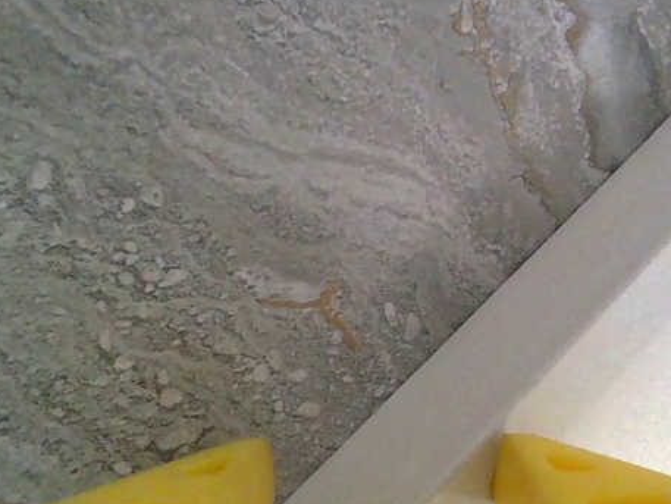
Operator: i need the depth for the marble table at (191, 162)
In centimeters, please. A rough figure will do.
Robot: Somewhere near 8 centimeters.
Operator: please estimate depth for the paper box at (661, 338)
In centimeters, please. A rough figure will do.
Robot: It's 10 centimeters away.
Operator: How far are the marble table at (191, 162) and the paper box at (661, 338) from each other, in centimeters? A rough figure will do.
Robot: It's about 8 centimeters.
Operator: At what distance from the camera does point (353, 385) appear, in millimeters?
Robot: About 107 millimeters.
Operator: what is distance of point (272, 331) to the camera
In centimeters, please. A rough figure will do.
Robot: About 10 centimeters from the camera.
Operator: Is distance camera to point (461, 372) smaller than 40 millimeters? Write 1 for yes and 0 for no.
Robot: 0
